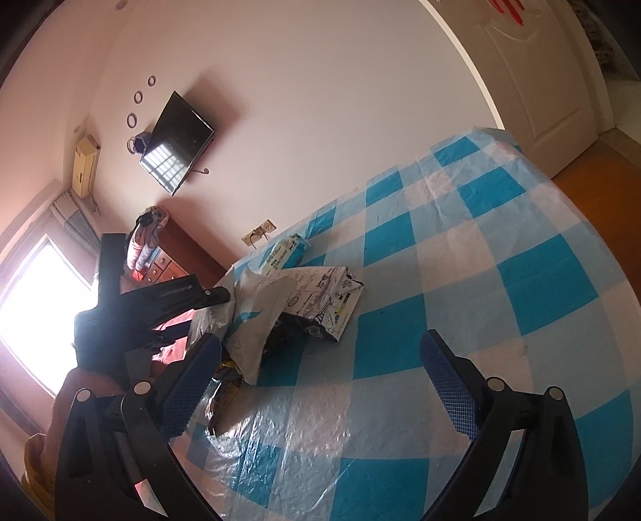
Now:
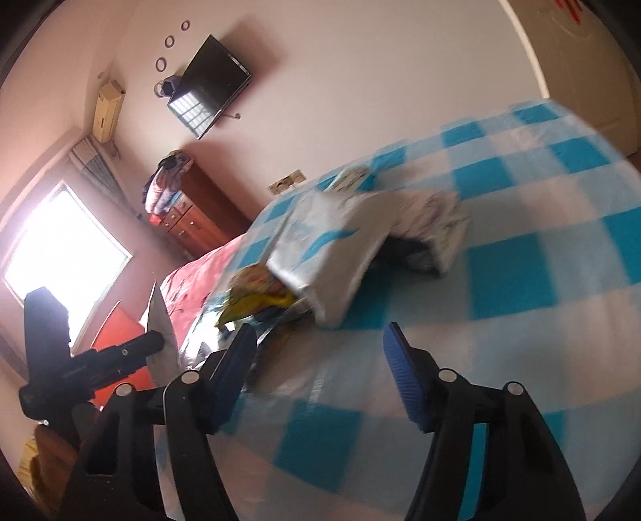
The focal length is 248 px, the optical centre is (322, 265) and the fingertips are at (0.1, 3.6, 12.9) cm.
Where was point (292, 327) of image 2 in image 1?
[237, 384]
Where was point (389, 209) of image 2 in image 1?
[284, 292]
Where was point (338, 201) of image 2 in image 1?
[254, 284]
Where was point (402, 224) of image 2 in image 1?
[299, 302]
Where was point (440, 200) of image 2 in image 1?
[330, 278]
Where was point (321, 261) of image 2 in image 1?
[239, 336]
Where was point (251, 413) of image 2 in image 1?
[214, 451]
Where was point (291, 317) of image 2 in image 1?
[233, 377]
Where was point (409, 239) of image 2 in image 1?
[300, 316]
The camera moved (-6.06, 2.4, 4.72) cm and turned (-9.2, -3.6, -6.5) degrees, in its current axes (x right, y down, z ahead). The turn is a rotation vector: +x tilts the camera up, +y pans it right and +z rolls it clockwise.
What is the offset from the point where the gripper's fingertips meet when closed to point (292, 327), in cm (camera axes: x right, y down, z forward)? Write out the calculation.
Same point in image 1: (237, 384)
Lens distortion: too large to triangulate
Depth by eye ≈ 21.3 cm
Right of the camera ≈ -2.7 cm
Down from the camera ≈ 5.5 cm
From the fingertips = (right, down, depth) - fingertips = (-2.7, 5.5, 21.3) - (0.1, 3.6, 12.9) = (-2.8, 1.9, 8.4) cm
If I closed now, would that point be between the fingertips? no
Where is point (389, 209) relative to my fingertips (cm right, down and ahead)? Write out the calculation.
Same point in image 1: (284, 292)
Lens distortion: small
With the camera's turn undone = (284, 292) rotated by (9.2, 3.6, 6.5) degrees = (299, 249)
Parallax in x = 299 - 389 = -90 px
Pixels from centre = 299 - 322 = -23 px
Depth = (focal length · move right - pixels from centre · move ahead) / parallax = (248 · (-6.06) - (-23) · 4.72) / (-90) = (-1502.88 - (-108.56)) / (-90) = -1394.32 / (-90) = 15.5 cm
Right of the camera ≈ 4.3 cm
Down from the camera ≈ -3.6 cm
From the fingertips = (right, down, depth) - fingertips = (4.3, -3.6, 15.5) - (0.1, 3.6, 12.9) = (4.2, -7.2, 2.6) cm
If I closed now, would that point be between the fingertips? no
